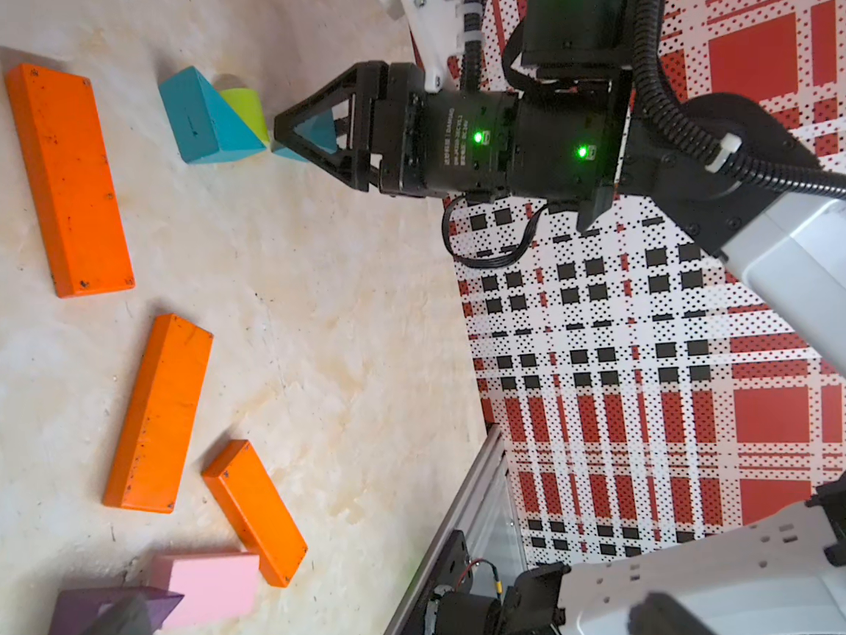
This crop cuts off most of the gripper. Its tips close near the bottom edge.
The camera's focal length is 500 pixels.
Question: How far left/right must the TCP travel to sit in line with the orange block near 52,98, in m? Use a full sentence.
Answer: The sideways correction needed to align the end effector with the orange block near 52,98 is 0.141 meters left.

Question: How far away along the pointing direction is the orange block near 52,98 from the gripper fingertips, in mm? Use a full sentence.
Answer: The fingertips would draw even with the orange block near 52,98 after a forward move of 165 millimeters.

